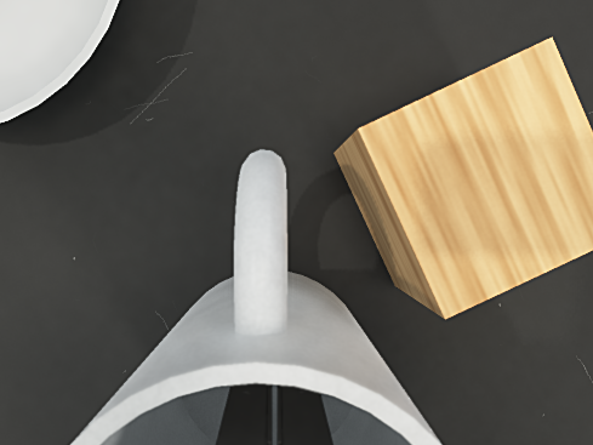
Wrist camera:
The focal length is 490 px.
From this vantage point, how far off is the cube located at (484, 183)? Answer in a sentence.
It's roughly 5.0 inches from the lens.
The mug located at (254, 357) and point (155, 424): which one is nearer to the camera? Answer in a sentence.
The mug located at (254, 357) sits closer.
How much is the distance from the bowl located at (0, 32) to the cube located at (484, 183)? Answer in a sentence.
I get 6.6 inches.
